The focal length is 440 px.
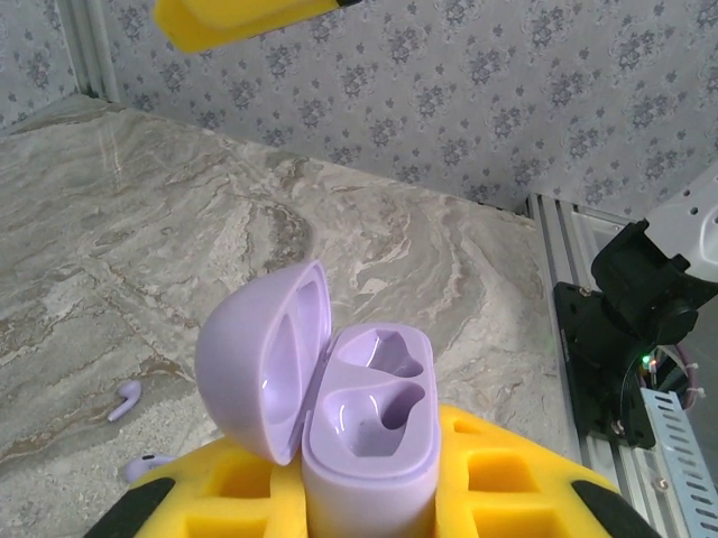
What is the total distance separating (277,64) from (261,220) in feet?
0.916

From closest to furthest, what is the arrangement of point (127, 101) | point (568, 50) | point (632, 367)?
point (632, 367) → point (568, 50) → point (127, 101)

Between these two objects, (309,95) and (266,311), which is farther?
(309,95)

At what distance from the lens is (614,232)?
2.161 ft

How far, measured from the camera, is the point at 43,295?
0.392 m

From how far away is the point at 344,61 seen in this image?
2.072 ft

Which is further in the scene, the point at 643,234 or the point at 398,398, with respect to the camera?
the point at 643,234

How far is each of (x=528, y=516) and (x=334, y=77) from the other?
2.216 ft

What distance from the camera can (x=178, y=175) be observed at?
56.1 centimetres

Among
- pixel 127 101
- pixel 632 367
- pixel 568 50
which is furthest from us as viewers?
pixel 127 101

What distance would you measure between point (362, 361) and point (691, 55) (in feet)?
2.220

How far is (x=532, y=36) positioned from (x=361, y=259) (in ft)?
1.214

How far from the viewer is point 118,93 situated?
2.411ft

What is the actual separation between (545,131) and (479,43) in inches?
6.31

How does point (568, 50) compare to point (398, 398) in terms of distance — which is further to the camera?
point (568, 50)

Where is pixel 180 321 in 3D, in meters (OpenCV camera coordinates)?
(-0.168, 0.047, 0.400)

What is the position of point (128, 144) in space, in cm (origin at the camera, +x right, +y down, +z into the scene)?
(-32.0, -17.0, 59.1)

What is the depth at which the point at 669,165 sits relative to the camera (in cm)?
63.4

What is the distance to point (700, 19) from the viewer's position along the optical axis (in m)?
0.522

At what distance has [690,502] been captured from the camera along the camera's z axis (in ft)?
1.192

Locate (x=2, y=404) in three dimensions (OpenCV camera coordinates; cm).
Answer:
(-26.4, 9.8, 31.8)

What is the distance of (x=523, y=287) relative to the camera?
52.7 centimetres

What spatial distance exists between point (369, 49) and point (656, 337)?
50.3cm
